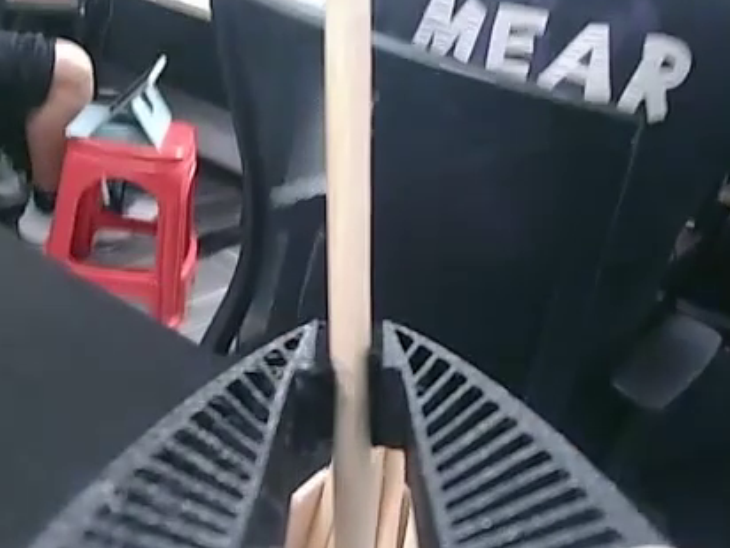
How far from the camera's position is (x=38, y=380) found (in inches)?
18.11

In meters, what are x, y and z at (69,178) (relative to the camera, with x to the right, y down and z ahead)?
(-0.604, -0.198, 1.673)

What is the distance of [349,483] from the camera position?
137 millimetres

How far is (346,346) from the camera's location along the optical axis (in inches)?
5.21

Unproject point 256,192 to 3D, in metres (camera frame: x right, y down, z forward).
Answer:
(-0.116, -0.087, 0.855)

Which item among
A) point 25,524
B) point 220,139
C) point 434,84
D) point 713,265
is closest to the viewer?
point 25,524

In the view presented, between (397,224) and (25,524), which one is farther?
(397,224)

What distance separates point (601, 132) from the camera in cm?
61.2

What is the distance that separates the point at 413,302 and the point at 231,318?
247mm

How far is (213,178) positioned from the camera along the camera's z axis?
2.214 meters

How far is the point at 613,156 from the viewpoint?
62.0 cm

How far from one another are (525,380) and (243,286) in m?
0.330

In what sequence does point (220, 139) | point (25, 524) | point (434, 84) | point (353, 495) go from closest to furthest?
1. point (353, 495)
2. point (25, 524)
3. point (434, 84)
4. point (220, 139)

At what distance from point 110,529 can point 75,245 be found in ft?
5.897

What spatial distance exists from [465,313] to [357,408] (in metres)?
0.634

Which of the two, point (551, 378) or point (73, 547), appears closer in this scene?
point (73, 547)

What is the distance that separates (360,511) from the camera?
138mm

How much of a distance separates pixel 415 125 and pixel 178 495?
2.010ft

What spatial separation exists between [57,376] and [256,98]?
402mm

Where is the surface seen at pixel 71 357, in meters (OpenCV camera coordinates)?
(-0.170, 0.048, 0.483)

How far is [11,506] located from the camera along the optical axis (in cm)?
38.0

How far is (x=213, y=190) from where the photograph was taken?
221.5 centimetres

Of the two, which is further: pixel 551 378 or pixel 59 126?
pixel 59 126
